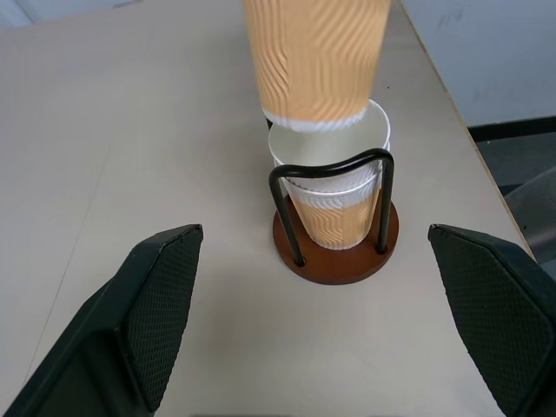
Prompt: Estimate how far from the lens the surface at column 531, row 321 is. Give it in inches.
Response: 2.4

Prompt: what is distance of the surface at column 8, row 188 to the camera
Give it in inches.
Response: 15.9

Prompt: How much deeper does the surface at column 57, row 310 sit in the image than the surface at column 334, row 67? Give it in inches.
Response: 6.5

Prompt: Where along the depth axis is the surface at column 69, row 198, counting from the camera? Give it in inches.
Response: 14.7

